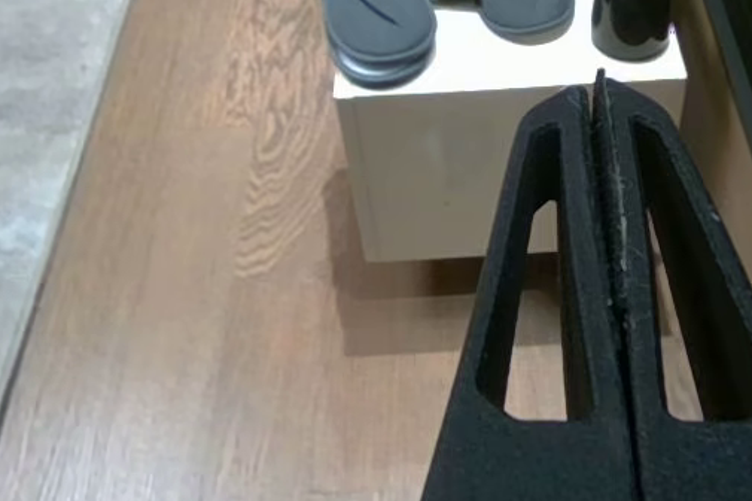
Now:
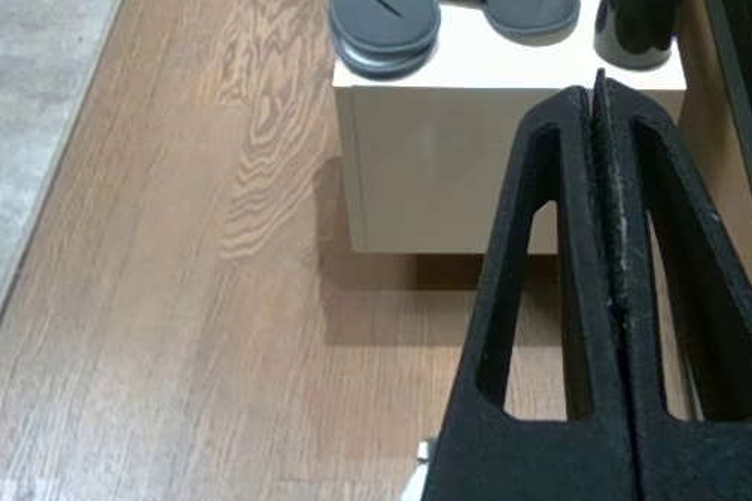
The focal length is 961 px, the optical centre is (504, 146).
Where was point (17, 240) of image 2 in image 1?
[33, 272]
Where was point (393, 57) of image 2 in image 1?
[392, 65]
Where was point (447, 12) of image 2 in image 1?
[443, 17]
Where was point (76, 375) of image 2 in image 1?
[100, 402]
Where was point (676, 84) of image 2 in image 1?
[677, 73]
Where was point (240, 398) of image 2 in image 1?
[264, 415]
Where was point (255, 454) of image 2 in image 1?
[282, 469]
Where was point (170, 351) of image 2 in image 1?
[191, 372]
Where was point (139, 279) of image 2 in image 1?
[156, 303]
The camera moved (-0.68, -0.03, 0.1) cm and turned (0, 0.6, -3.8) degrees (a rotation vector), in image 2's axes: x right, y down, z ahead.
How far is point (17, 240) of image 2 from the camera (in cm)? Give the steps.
In image 1: (33, 272)
Lens distortion: small
Without the rotation = (33, 272) rotated by (0, -0.6, 3.8) degrees = (13, 241)
Shift in x = 13 - 17 = -4 px, too small to triangulate
Depth: about 133.6 cm
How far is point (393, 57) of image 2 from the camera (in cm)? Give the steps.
In image 1: (392, 65)
Lens distortion: small
Without the rotation = (392, 65) rotated by (0, -0.6, 3.8) degrees = (387, 57)
Shift in x = 387 - 393 = -6 px, too small to triangulate
Depth: about 101.4 cm
